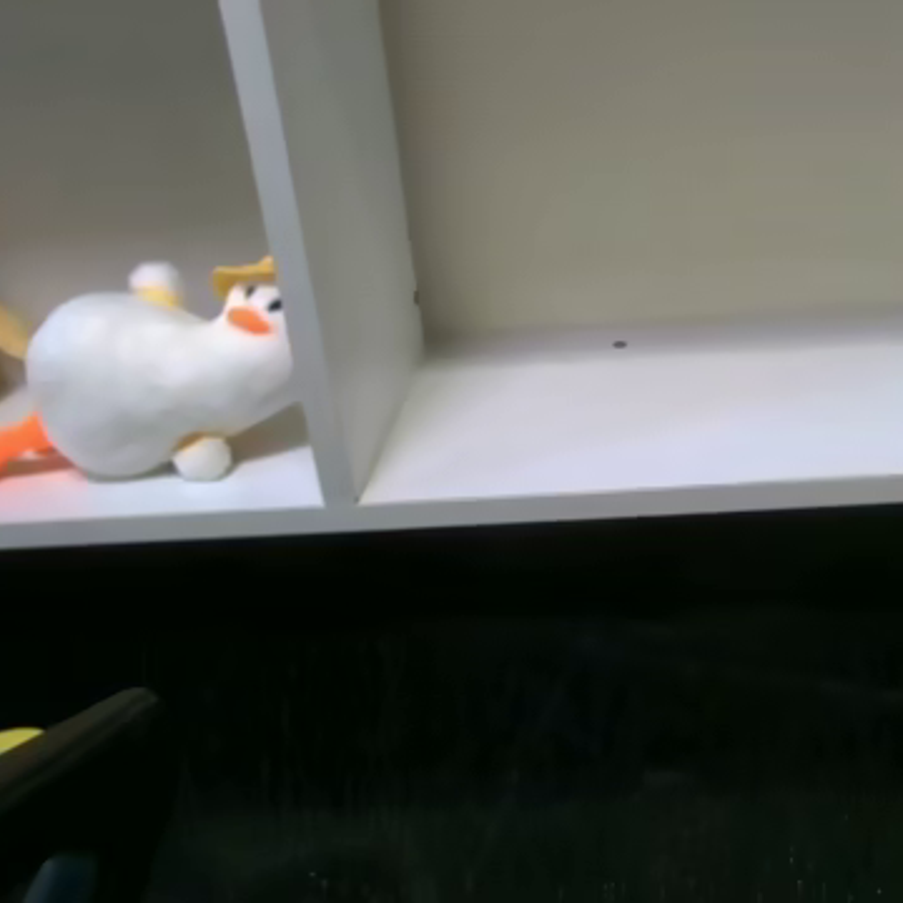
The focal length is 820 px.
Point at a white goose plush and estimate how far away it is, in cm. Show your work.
Position in the image: (154, 380)
Endpoints: (97, 294), (106, 474)
Apparent size = √((106 - 97)² + (474 - 294)²) = 180 px
Physical size ≈ 7.3 cm
Distance from the camera = focal length · physical size / apparent size = 820 · 7.3 / 180 = 33.3 cm
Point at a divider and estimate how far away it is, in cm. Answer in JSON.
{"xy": [304, 41], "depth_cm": 29.0}
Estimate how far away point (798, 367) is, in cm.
41.3
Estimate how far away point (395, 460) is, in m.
0.348
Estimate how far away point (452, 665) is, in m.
0.362
